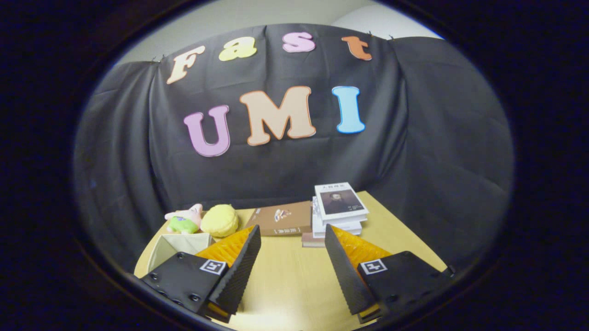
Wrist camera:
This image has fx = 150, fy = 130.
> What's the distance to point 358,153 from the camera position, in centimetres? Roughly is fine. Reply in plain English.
The estimated depth of point 358,153 from the camera is 82 centimetres.
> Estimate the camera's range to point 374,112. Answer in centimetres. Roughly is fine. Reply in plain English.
Looking through the camera, point 374,112 is about 74 centimetres away.
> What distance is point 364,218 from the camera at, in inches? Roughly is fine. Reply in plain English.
The range from the camera to point 364,218 is 18 inches.
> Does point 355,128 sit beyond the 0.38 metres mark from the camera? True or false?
True.
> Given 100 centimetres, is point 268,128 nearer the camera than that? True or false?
True.
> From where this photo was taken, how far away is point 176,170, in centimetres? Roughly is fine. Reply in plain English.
From the viewpoint of this photo, point 176,170 is 75 centimetres away.
